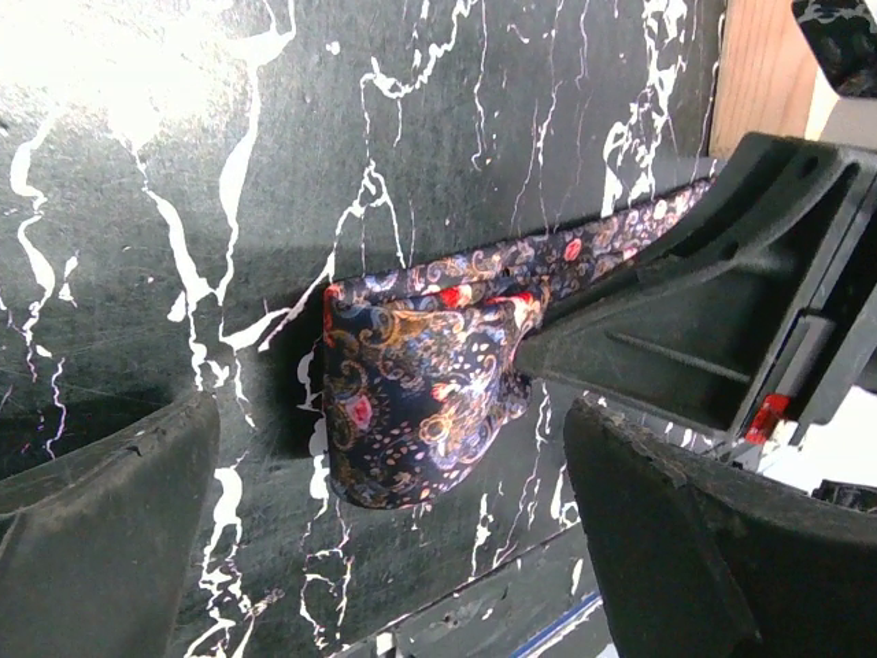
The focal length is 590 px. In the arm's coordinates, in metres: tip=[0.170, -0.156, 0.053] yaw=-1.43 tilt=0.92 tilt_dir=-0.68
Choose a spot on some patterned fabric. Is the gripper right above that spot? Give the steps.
Patterned fabric: at (428, 322)
Where the gripper would land: (328, 378)
Gap right in the picture: about 0.017 m
Gap up in the picture: about 0.018 m
Picture right, in the arm's axes = (cos(yaw), sin(yaw)) = (cos(-1.43), sin(-1.43)) = (0.140, -0.990)
Picture up, in the arm's axes = (-sin(yaw), cos(yaw)) = (0.990, 0.140)
Move = gap right * picture right + gap up * picture up = 0.017 * (0.140, -0.990) + 0.018 * (0.990, 0.140) = (0.020, -0.014) m
Goal = tip + move = (0.170, -0.156) + (0.020, -0.014) = (0.190, -0.170) m
Length of the move = sqrt(0.020^2 + (-0.014)^2) = 0.024 m
Lined up (within 0.02 m)? 0.024 >= 0.02, so no
